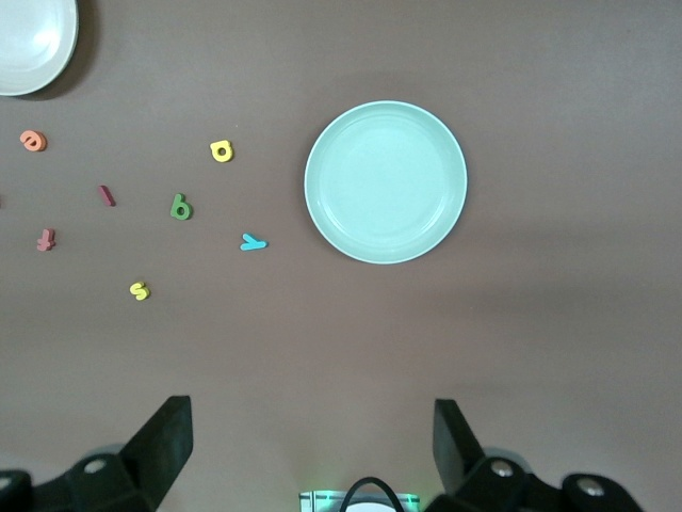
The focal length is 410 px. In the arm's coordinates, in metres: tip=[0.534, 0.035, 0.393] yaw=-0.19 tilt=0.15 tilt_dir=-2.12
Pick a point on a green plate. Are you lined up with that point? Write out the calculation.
Green plate: at (386, 181)
Spot straight below the gripper: (348, 226)
Error right in the picture ≈ 0.048 m
Error up in the picture ≈ 0.058 m
Picture right, in the arm's axes = (cos(yaw), sin(yaw)) = (cos(-0.19), sin(-0.19)) = (0.982, -0.189)
Picture up, in the arm's axes = (-sin(yaw), cos(yaw)) = (0.189, 0.982)
Move = error right × picture right + error up × picture up = 0.048 × (0.982, -0.189) + 0.058 × (0.189, 0.982) = (0.058, 0.048) m
Target = tip + move = (0.534, 0.035) + (0.058, 0.048) = (0.592, 0.083) m
Length of the move = √(0.058² + 0.048²) = 0.075 m
Lined up (within 0.02 m)? 0.075 ≥ 0.02, so no
